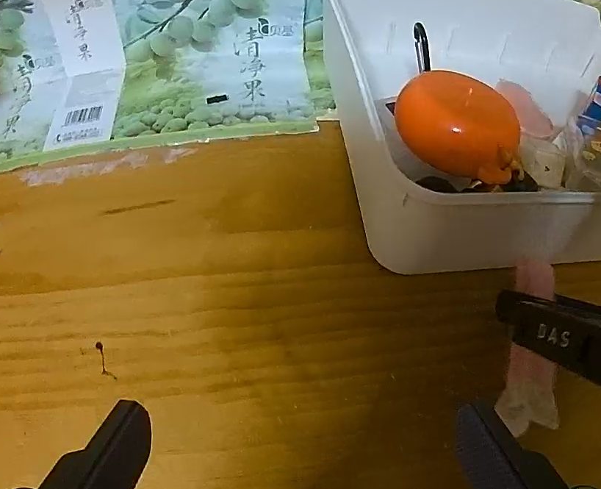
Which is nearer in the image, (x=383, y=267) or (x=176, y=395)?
(x=176, y=395)

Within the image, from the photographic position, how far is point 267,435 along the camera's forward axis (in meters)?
0.206

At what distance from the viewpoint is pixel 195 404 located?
0.696 feet

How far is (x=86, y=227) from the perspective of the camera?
0.265m

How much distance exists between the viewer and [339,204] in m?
0.282

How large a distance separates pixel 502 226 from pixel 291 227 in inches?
4.83

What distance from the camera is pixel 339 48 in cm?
26.6

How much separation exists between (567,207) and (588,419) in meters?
0.128

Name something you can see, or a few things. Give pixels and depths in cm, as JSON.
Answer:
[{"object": "tabletop", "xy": [222, 309], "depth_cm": 24.1}, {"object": "pink brush", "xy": [531, 374], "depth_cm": 21.2}]

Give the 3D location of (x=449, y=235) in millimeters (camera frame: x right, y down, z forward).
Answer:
(73, -5, 212)

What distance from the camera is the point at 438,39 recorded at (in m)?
0.364

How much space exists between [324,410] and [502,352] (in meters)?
0.109

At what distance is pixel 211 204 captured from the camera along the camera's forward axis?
0.911 feet

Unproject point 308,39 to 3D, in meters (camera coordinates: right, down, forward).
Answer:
(0.007, -0.176, 0.358)

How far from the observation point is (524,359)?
215mm

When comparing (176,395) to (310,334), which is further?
(310,334)

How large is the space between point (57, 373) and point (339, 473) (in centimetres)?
15.9

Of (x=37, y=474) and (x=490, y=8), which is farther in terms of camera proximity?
(x=490, y=8)
